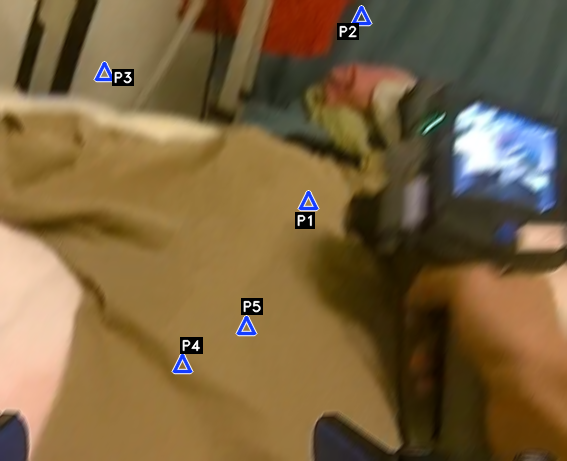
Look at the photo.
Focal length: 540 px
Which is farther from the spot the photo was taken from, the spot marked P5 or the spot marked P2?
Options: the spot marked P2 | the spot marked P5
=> the spot marked P2
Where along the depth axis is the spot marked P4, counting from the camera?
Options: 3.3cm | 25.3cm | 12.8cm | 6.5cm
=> 25.3cm
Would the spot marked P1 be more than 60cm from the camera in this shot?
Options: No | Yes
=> No
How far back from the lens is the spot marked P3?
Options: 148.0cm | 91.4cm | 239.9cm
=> 148.0cm
